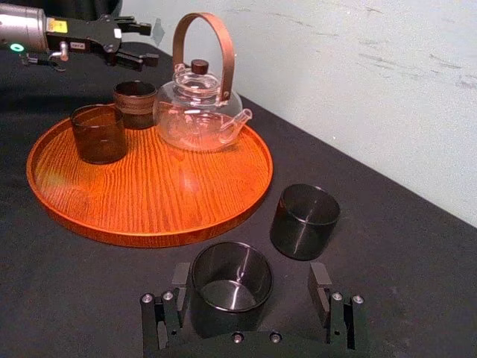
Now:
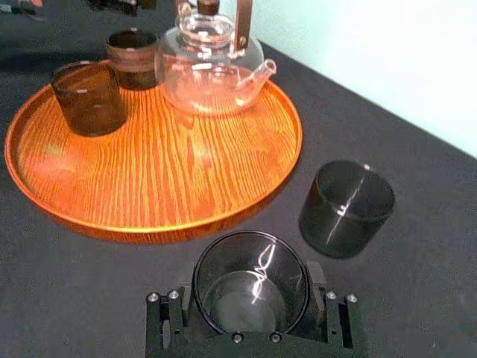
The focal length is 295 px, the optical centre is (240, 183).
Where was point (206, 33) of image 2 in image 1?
[196, 86]
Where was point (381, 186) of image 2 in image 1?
[330, 202]
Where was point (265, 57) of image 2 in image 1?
[243, 107]
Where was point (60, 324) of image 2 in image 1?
[77, 305]
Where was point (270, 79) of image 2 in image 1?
[246, 124]
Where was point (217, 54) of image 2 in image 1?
[205, 102]
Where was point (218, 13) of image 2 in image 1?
[207, 73]
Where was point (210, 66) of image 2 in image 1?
[199, 111]
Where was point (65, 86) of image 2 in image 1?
[81, 122]
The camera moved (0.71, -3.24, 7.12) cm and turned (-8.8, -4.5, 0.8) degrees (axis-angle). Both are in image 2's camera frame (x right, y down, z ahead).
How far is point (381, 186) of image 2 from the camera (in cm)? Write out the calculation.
Same point in image 1: (330, 202)
Lens distortion: small
Without the rotation = (330, 202) rotated by (8.8, 4.5, -0.8) degrees = (356, 155)
Parallax in y = 155 - 186 = -31 px
Pixels from centre = 155 - 183 = -28 px
Depth = (focal length * move down - pixels from centre * move ahead) / parallax = (295 * (-3.24) - (-28) * 7.12) / (-31) = (-955.8 - (-199.36)) / (-31) = -756.44 / (-31) = 24.4 cm
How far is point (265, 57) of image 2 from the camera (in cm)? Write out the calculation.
Same point in image 1: (243, 107)
Lens distortion: small
Without the rotation = (243, 107) rotated by (8.8, 4.5, -0.8) degrees = (266, 56)
Parallax in x = 266 - 265 = 1 px, too small to triangulate
Depth ~ 52.8 cm
